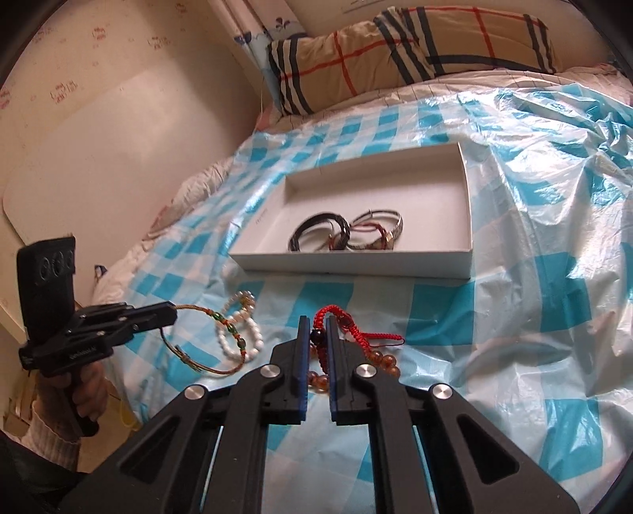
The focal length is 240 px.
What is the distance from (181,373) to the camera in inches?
8.09

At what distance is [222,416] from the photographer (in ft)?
0.209

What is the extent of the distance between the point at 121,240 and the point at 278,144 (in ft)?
2.171

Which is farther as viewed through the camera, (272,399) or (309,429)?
(309,429)

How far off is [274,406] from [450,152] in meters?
0.321

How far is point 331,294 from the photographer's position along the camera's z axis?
232 mm

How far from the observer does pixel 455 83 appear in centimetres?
48.6

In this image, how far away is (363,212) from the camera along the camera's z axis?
294mm

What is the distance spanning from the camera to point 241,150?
768mm

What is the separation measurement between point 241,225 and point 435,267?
1.175ft

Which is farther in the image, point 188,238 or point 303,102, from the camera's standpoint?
point 303,102

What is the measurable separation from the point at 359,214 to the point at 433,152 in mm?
132

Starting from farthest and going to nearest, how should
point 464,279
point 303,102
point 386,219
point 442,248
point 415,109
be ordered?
point 303,102
point 415,109
point 386,219
point 442,248
point 464,279

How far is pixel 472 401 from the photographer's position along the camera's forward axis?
0.113 meters

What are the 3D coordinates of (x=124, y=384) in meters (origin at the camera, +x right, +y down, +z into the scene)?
(-0.300, 0.185, 0.255)

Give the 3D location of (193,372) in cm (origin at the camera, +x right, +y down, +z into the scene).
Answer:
(-12.5, 10.7, 20.6)

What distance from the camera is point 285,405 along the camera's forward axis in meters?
0.066

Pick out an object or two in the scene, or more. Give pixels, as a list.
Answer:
- red knotted cord bracelet (358, 336)
